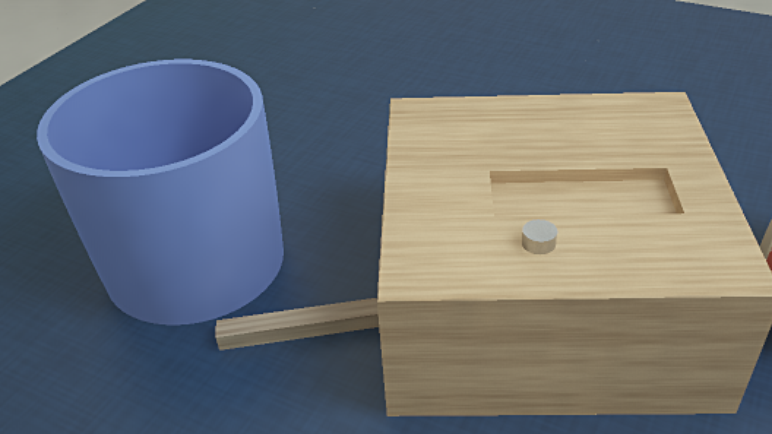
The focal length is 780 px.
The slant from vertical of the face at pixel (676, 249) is 90°.
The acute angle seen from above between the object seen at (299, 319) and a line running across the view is 8°.
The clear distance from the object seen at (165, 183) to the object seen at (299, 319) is 0.9 cm.
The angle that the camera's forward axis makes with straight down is 51°.
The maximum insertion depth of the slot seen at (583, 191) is 0.6 cm.
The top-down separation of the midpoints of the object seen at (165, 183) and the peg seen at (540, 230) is 17.0 cm.
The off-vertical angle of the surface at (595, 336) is 0°.
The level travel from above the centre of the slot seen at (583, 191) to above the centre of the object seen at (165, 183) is 18.1 cm.
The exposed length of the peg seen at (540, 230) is 0.6 cm.
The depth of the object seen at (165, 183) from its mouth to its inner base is 7.8 cm.
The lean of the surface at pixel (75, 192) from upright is 1°.
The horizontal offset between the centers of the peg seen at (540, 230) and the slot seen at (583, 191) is 3.7 cm.
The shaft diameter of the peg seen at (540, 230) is 1.3 cm.
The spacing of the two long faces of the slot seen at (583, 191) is 3.0 cm.
